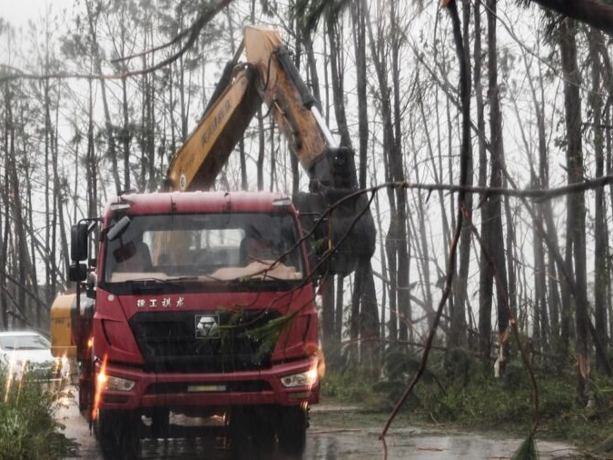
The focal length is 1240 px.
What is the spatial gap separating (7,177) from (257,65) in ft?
122

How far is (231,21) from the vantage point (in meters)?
10.2

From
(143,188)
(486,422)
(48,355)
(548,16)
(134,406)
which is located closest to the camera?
(548,16)

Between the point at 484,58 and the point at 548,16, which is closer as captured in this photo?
the point at 548,16

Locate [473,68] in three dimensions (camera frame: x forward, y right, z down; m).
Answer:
(19.61, 2.66, -2.57)

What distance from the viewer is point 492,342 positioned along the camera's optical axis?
2221 centimetres

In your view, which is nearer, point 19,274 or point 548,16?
point 548,16

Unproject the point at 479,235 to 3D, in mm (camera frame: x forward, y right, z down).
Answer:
(3148, 442, 15)

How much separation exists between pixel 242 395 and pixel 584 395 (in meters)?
6.16

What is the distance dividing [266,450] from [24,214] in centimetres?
4045

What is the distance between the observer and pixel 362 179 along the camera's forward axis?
90.5 ft

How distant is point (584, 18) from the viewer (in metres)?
3.07

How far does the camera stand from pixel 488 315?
70.3 ft

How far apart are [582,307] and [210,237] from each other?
6280mm

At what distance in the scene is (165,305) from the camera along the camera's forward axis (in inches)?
465

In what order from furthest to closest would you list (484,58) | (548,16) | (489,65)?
(484,58), (489,65), (548,16)

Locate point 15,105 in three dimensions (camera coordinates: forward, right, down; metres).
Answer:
(6.32, -1.47, -0.63)

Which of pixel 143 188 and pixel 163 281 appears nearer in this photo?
pixel 163 281

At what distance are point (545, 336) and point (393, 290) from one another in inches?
509

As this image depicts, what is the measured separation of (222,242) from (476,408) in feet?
19.0

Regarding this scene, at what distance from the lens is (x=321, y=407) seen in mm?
20555

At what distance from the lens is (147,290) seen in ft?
38.8

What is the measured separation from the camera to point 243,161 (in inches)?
1481
